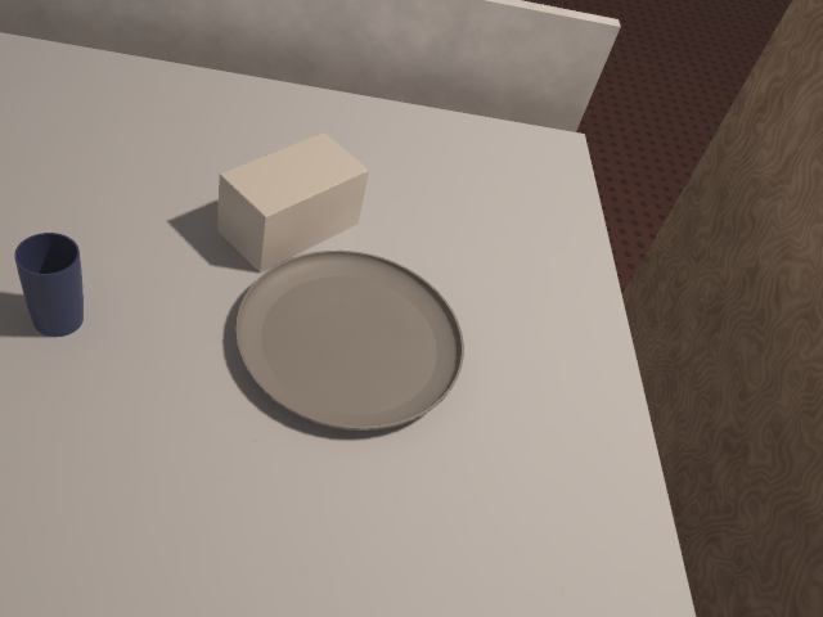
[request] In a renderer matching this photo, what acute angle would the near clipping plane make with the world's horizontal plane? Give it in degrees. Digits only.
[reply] 43
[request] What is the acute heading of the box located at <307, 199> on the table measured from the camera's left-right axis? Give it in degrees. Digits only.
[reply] 45
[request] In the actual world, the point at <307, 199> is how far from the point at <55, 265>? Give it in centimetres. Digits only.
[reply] 25
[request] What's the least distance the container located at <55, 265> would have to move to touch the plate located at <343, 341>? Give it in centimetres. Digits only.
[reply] 14
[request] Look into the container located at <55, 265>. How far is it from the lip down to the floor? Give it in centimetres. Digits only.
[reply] 8
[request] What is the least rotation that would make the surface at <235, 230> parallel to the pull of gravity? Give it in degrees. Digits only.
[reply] 0
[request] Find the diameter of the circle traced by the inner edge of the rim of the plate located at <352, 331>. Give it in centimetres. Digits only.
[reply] 23
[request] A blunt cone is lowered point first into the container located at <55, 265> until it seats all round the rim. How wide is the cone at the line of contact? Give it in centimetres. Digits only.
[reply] 5
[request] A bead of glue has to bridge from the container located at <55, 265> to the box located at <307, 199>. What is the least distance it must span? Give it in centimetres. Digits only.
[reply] 17
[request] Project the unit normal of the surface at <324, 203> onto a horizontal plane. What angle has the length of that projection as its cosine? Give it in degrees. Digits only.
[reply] 0
